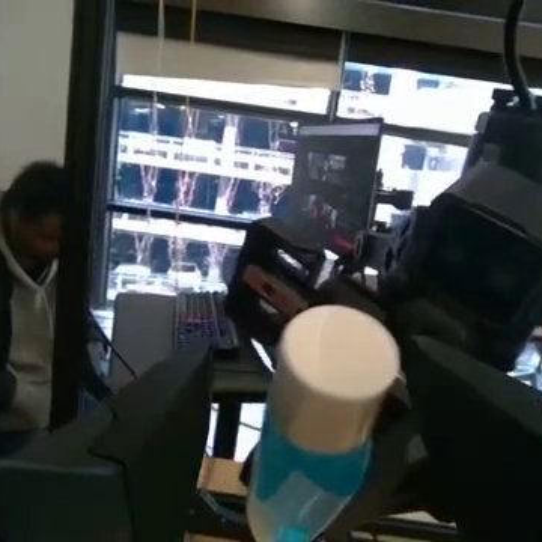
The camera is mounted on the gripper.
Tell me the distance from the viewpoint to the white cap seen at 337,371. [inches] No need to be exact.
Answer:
3
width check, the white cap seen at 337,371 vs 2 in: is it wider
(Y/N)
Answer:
N
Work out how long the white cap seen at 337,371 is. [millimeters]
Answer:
27
